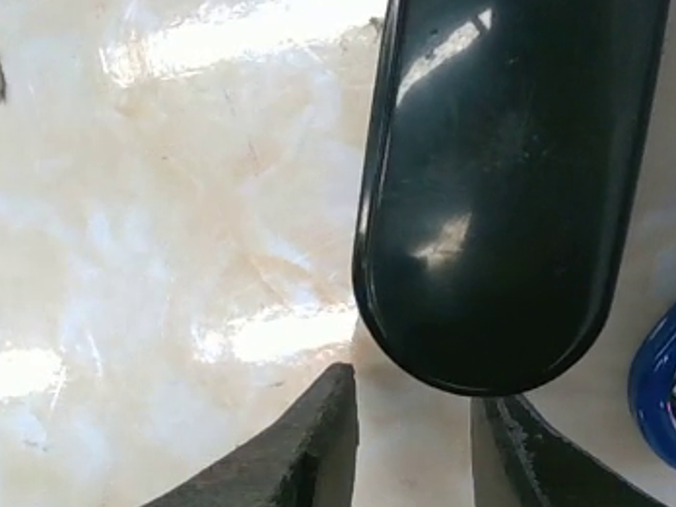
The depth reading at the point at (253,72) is 14 centimeters.
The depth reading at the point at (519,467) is 9 centimeters.
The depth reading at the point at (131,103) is 15 centimeters.
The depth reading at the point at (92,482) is 18 centimeters.
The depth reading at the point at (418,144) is 8 centimeters.
